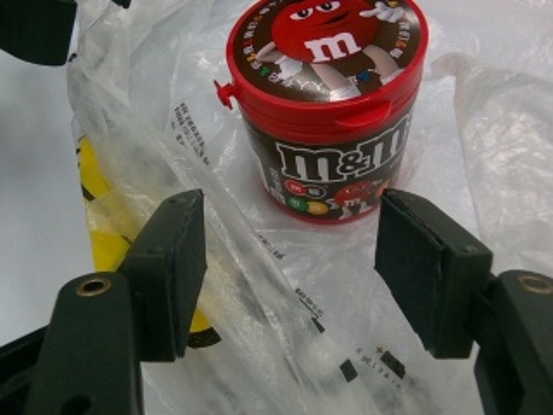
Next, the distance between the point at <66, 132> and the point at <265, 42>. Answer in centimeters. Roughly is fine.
16cm
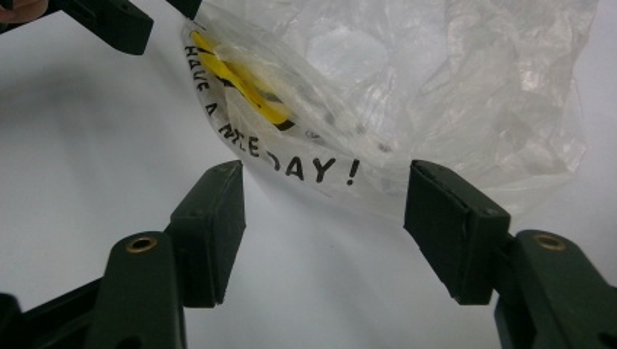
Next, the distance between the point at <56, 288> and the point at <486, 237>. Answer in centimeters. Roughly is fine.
22cm
